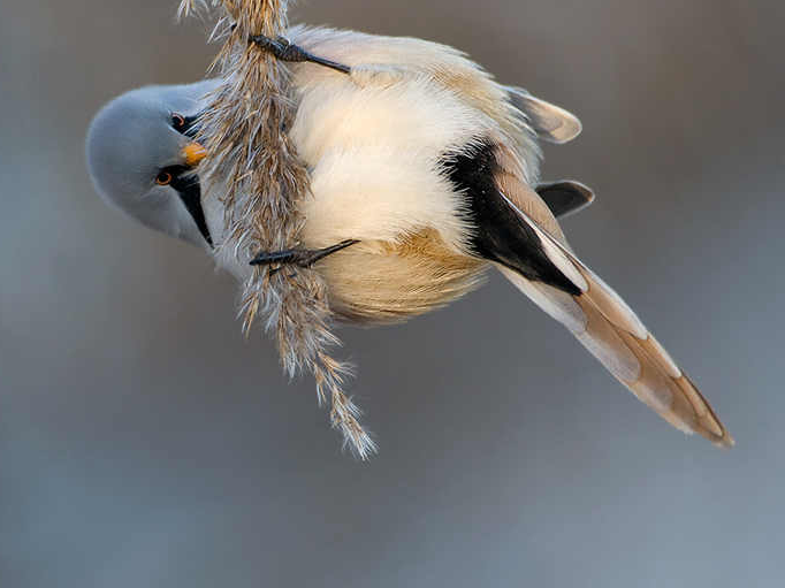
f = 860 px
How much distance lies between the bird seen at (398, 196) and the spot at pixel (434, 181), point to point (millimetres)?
8 millimeters
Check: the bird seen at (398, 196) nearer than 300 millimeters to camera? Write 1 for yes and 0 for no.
1
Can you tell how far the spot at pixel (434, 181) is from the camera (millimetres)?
166 millimeters
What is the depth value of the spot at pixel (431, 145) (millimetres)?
165 millimeters
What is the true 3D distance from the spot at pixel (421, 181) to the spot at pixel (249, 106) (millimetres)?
36 millimeters
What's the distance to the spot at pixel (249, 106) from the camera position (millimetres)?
154 millimeters
